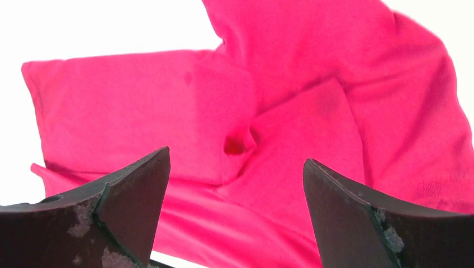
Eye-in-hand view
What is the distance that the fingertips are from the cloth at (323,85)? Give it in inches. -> 5.2
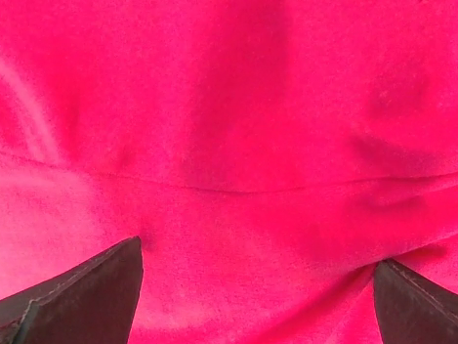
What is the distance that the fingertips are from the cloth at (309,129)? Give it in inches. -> 2.0
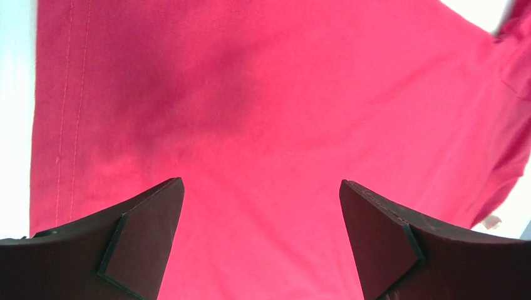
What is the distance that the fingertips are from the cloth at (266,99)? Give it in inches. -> 2.8
